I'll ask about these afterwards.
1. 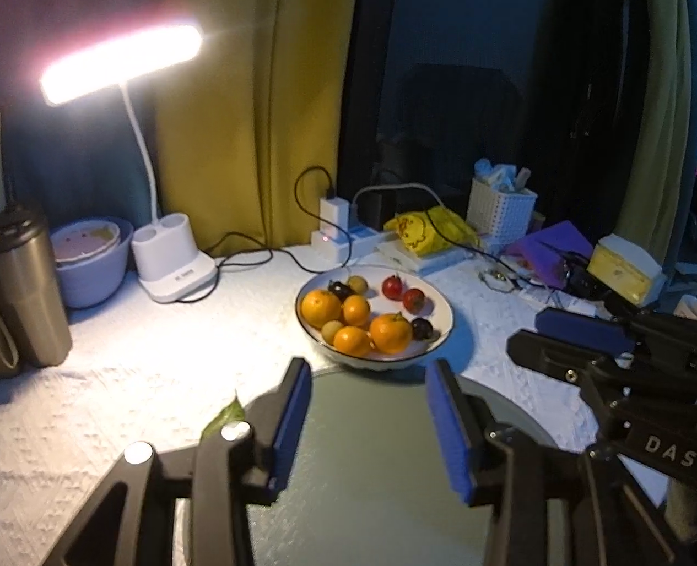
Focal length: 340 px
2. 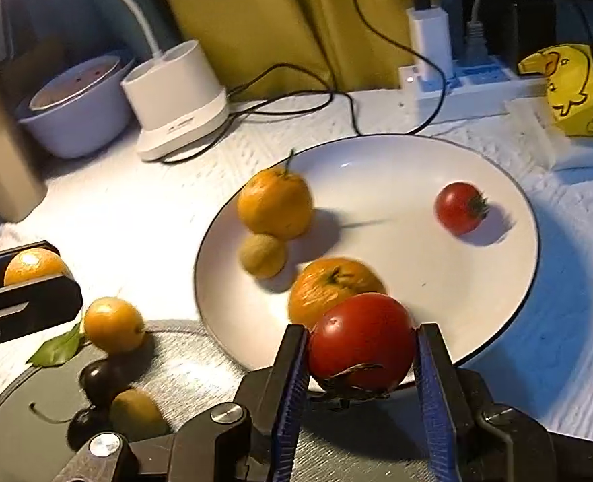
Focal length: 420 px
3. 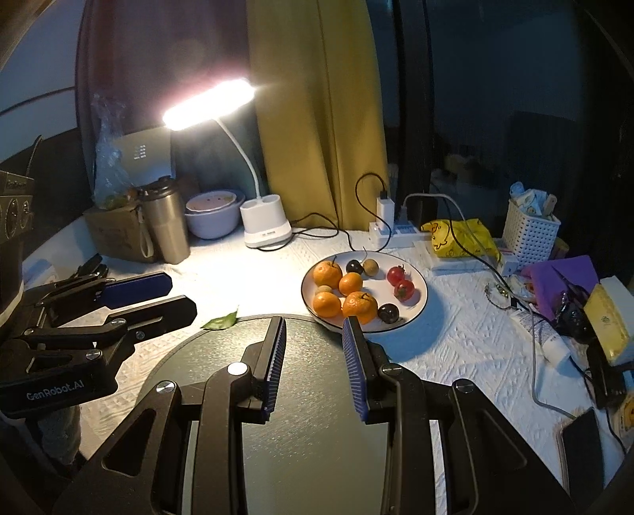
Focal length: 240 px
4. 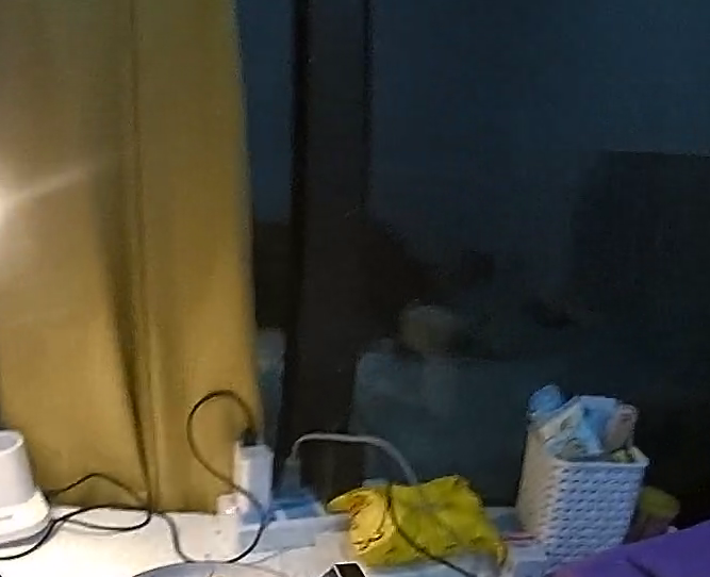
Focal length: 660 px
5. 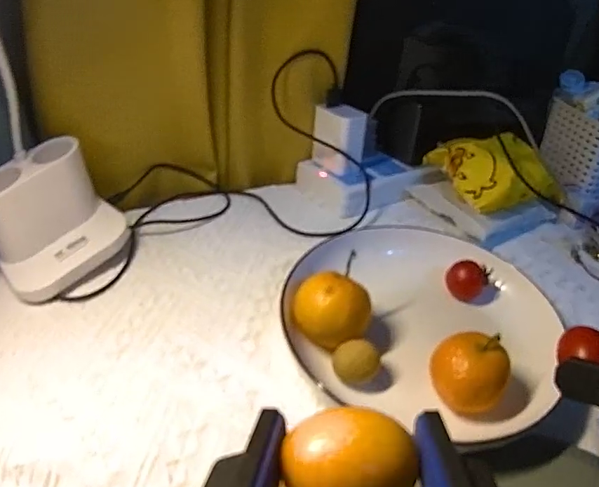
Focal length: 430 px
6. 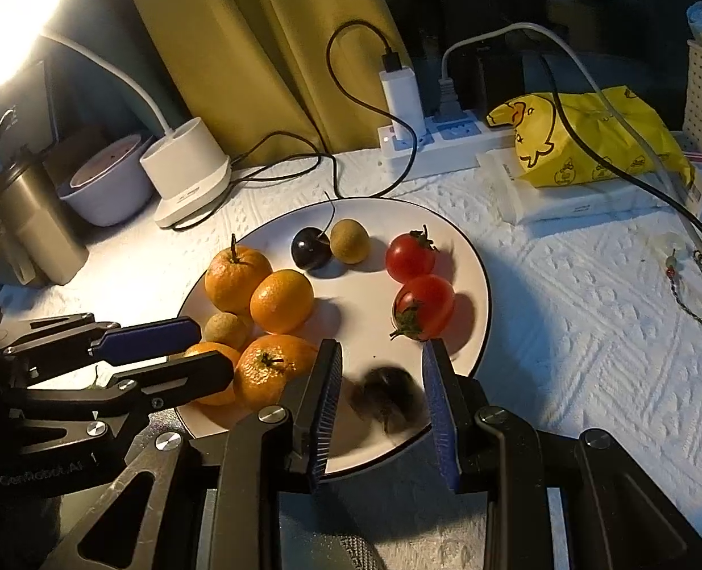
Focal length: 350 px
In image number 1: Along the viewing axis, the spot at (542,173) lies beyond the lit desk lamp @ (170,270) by 0.55 metres.
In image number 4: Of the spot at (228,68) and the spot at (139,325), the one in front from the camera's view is the spot at (228,68).
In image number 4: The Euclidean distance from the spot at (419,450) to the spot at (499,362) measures 0.14 metres.
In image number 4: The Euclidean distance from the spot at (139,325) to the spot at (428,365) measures 0.32 metres.
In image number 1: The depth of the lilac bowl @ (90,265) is 0.31 metres.
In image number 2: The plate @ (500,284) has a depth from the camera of 0.18 metres.
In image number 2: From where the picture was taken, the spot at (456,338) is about 0.17 metres away.
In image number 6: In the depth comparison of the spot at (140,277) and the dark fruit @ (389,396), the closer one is the dark fruit @ (389,396).
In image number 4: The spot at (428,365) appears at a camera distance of 0.73 metres.
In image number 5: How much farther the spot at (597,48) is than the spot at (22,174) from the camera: 0.36 metres.
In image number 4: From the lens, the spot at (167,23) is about 0.50 metres away.
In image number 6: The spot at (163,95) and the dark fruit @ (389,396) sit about 0.40 metres from each other.
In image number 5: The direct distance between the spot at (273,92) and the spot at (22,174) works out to 0.21 metres.
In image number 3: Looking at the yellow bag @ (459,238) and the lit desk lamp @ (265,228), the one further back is the lit desk lamp.
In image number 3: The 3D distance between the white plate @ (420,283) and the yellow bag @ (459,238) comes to 0.12 metres.
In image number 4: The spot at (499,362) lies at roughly 0.76 metres from the camera.
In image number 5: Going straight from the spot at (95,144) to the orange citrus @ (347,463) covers 0.33 metres.
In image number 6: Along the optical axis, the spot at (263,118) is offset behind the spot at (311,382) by 0.25 metres.
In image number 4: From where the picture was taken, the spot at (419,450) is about 0.75 metres away.
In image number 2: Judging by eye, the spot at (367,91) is 0.38 metres from the camera.
